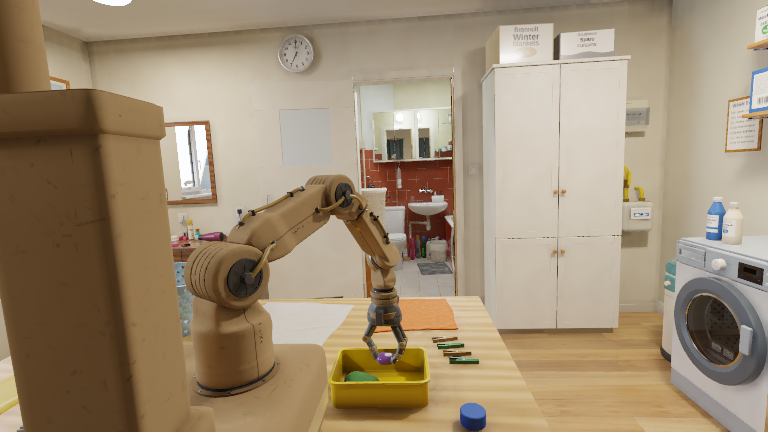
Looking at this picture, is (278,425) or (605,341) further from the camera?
(605,341)

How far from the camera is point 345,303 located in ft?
4.445

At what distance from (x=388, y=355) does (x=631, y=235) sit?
3019 millimetres

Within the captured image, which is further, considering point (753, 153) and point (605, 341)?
point (605, 341)

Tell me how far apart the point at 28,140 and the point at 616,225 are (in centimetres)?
302.3

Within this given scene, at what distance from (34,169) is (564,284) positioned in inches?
115.79

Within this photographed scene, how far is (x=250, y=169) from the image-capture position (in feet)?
10.546

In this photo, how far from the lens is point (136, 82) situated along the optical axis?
319.2 centimetres

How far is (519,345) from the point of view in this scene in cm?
262.6

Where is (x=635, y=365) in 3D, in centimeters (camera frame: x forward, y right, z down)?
(230.6, 157.8, 93.8)

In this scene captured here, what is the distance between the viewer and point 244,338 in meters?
0.486

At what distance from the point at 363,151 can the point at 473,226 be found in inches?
86.38

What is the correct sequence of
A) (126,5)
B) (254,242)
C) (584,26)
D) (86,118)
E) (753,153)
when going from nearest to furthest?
(86,118), (254,242), (753,153), (126,5), (584,26)

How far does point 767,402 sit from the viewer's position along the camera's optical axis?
140.5cm

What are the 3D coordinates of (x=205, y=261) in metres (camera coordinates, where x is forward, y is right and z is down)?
(0.482, -0.234, 0.060)

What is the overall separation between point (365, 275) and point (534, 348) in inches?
59.17

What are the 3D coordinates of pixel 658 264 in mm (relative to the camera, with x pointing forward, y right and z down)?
(3062, 2287, 404)

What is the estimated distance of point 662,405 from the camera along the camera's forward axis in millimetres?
1921

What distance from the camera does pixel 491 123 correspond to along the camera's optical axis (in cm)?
269.0

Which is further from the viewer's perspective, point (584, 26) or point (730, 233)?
point (584, 26)

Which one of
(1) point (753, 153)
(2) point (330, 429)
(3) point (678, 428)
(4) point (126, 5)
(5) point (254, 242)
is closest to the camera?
(5) point (254, 242)

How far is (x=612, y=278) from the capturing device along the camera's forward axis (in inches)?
104.67

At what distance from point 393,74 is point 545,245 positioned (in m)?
1.790
